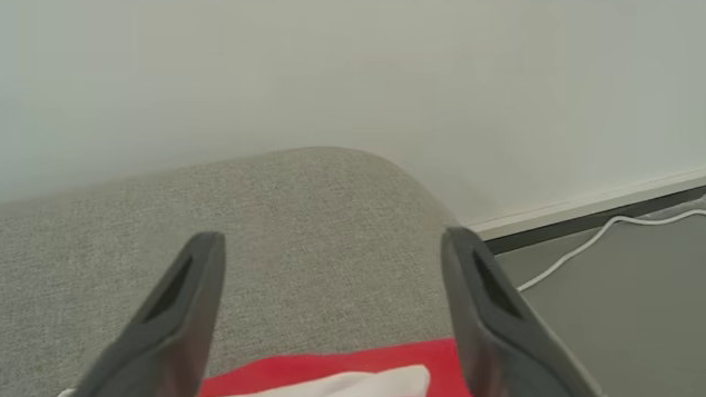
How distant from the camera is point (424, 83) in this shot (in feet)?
1.732

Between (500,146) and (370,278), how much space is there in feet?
1.278

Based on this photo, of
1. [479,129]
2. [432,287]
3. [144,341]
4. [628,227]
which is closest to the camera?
[144,341]

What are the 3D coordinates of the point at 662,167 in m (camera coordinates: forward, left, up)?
(0.728, -0.411, 0.041)

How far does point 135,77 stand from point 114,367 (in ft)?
1.302

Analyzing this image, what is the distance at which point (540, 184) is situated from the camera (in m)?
0.670

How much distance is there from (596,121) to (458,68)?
21.5 cm

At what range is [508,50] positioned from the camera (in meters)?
0.537

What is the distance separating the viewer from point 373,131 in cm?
53.9

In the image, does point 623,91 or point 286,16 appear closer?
point 286,16

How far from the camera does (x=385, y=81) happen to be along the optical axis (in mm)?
511

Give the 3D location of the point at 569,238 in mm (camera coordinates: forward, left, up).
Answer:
(805, -319, -60)

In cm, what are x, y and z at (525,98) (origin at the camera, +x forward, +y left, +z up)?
(58.1, -18.0, 10.4)

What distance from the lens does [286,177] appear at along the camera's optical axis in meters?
0.332

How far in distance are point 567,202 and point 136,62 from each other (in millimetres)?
532

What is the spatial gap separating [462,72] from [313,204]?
11.27 inches

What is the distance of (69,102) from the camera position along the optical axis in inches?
16.58

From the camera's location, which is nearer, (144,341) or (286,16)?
(144,341)

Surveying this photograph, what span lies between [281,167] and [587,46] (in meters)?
0.387

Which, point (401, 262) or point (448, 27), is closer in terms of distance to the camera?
point (401, 262)

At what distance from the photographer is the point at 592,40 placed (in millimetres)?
564

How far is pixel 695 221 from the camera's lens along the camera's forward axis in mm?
854

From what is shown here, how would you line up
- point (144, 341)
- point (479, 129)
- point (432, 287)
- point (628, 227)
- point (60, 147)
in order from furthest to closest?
point (628, 227) → point (479, 129) → point (60, 147) → point (432, 287) → point (144, 341)
